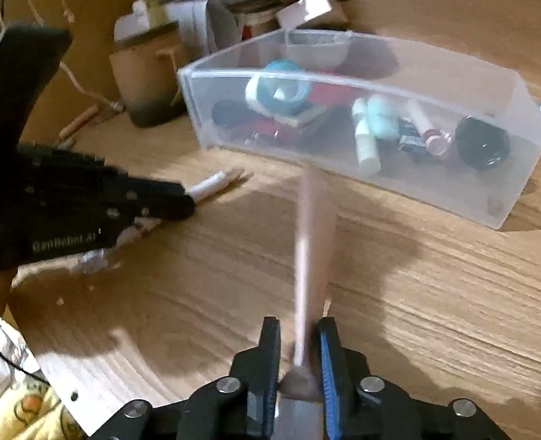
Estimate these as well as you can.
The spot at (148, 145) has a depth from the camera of 300 millimeters.
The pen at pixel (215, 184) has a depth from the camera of 215 millimeters.
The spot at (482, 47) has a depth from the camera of 270 millimeters.
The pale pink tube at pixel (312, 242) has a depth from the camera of 134 millimeters.
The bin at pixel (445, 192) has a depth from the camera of 164 millimeters.
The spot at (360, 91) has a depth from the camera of 152 millimeters.
